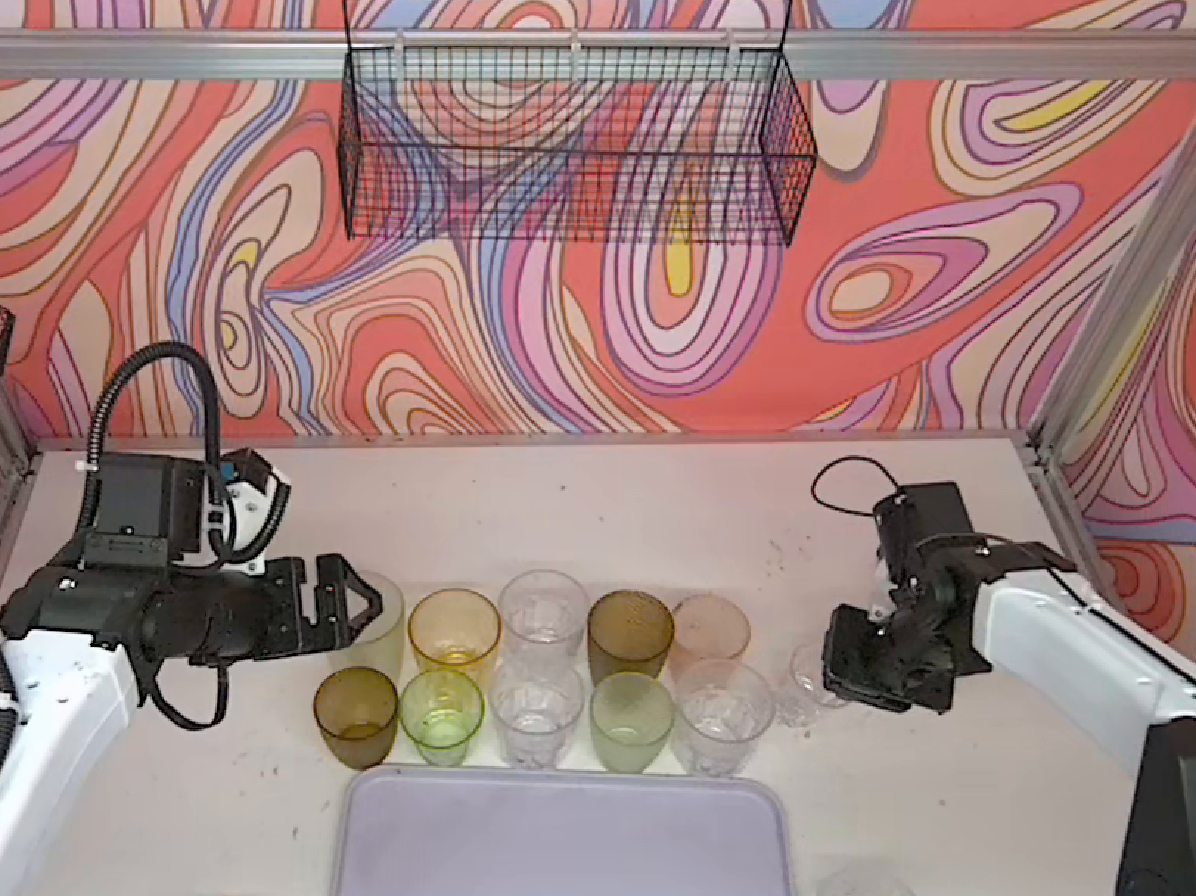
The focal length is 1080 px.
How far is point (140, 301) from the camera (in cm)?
112.0
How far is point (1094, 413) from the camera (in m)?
1.201
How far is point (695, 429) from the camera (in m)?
1.265
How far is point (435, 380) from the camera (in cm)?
121.6
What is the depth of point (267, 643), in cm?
73.1
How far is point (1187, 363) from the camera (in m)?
1.046
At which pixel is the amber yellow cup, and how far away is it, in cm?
(449, 630), 98.8 cm
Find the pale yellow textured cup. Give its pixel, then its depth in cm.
(385, 646), 94.3 cm
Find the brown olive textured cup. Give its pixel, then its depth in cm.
(628, 628), 99.7 cm
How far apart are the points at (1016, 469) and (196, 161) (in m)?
0.933
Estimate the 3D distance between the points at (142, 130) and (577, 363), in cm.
49.7
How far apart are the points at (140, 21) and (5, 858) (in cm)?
73.7
